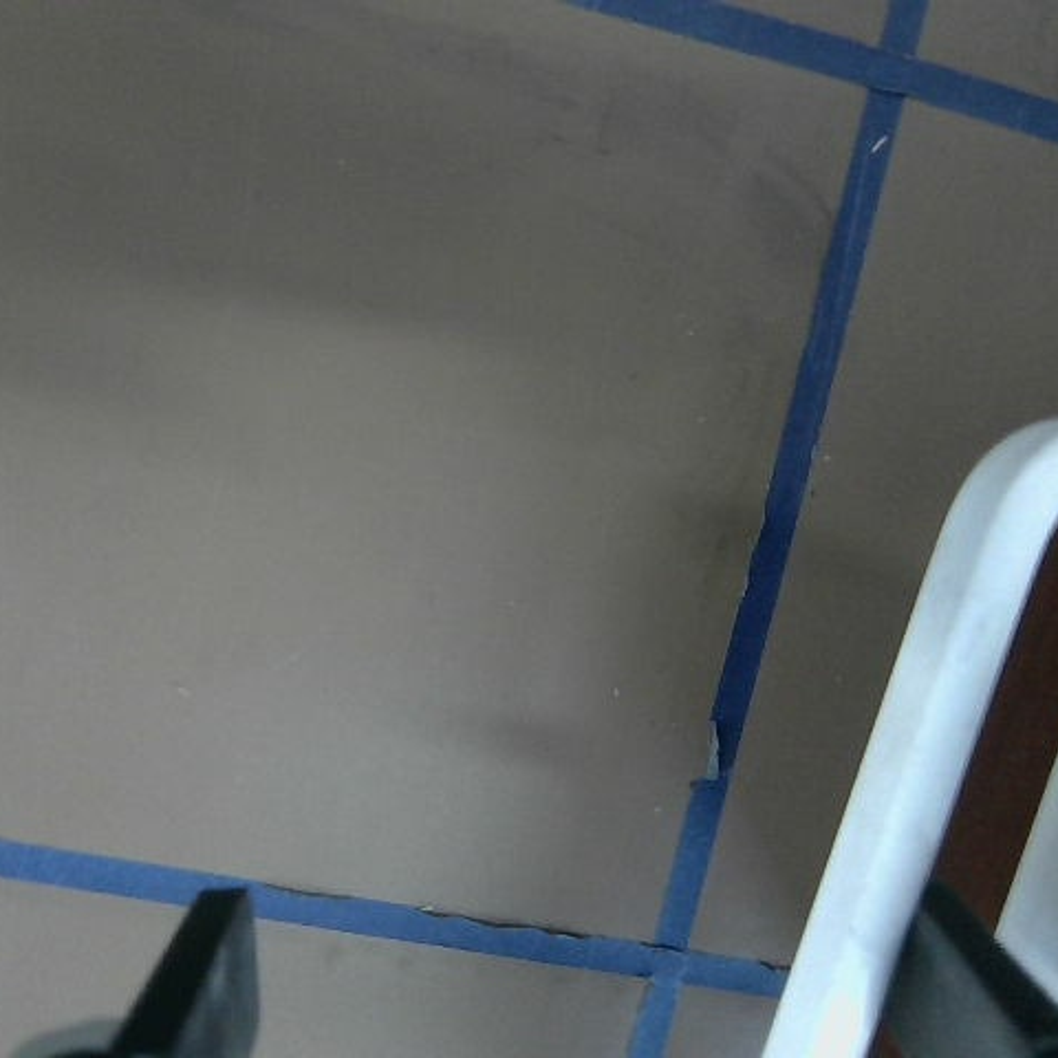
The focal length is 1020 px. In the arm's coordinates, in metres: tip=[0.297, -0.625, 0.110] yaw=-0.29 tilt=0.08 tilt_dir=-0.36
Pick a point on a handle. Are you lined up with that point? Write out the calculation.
Handle: at (920, 748)
Going straight down, the gripper lands at: (495, 710)
Error right in the picture ~ 0.051 m
Error up in the picture ~ 0.028 m, ignoring height (the point only appears below the landing spot because of the viewpoint)
Picture right, in the arm's axes = (cos(yaw), sin(yaw)) = (cos(-0.29), sin(-0.29)) = (0.958, -0.286)
Picture up, in the arm's axes = (-sin(yaw), cos(yaw)) = (0.286, 0.958)
Move = error right * picture right + error up * picture up = 0.051 * (0.958, -0.286) + 0.028 * (0.286, 0.958) = (0.057, 0.012) m
Goal = tip + move = (0.297, -0.625) + (0.057, 0.012) = (0.354, -0.613) m
Length of the move = sqrt(0.057**2 + 0.012**2) = 0.058 m
Lined up (within 0.02 m)? 0.058 >= 0.02, so no
